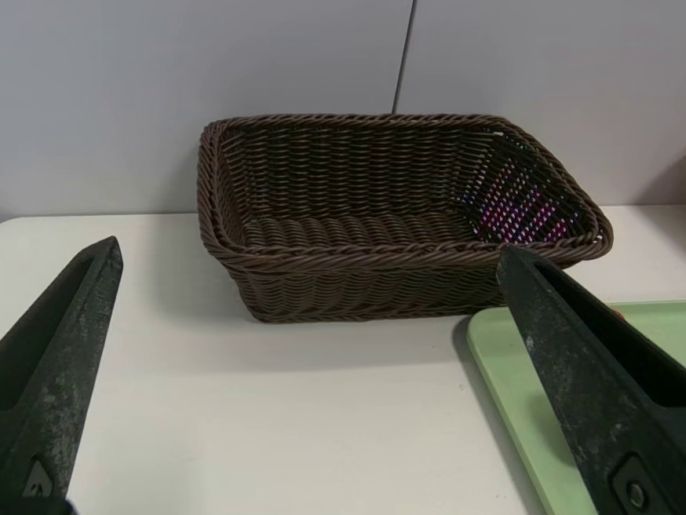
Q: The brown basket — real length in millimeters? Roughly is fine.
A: 294 mm
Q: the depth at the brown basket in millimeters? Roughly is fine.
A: 511 mm
